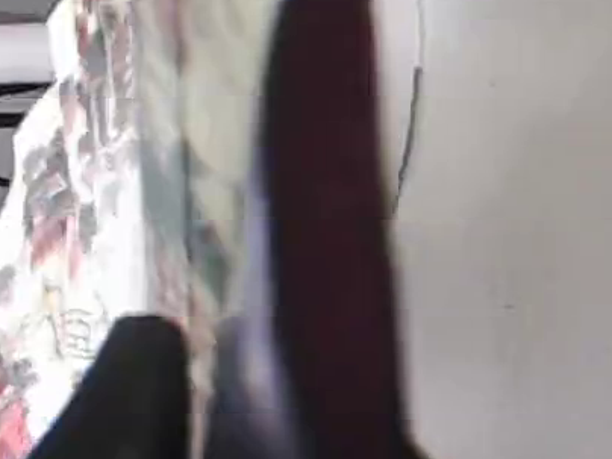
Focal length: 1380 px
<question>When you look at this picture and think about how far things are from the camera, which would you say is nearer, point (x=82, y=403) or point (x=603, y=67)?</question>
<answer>point (x=82, y=403)</answer>
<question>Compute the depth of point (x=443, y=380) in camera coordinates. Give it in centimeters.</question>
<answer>54.6 centimeters</answer>
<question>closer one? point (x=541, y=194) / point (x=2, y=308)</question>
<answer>point (x=2, y=308)</answer>
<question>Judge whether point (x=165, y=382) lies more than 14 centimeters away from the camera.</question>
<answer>nope</answer>
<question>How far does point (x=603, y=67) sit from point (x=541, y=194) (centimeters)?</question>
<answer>5.8 centimeters</answer>
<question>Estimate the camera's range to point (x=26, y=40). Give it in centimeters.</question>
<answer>60.5 centimeters</answer>
